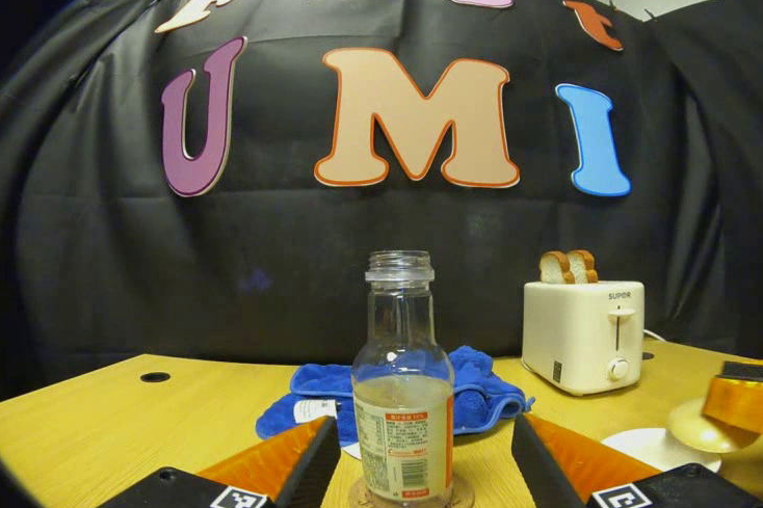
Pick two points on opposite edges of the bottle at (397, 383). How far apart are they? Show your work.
True size ≈ 5.2 cm
Endpoints: (352, 383), (452, 383)
Size in pixels = 452 - 352 = 100 px
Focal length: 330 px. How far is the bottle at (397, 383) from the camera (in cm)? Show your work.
Distance = focal length × true size / size in pixels = 330 × 5.2 / 100 = 17.2 cm
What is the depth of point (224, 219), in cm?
46.8
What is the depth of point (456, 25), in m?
0.495
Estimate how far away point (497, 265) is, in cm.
54.2
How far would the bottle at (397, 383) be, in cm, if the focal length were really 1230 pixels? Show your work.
Distance = focal length × true size / size in pixels = 1230 × 5.2 / 100 = 64.0 cm
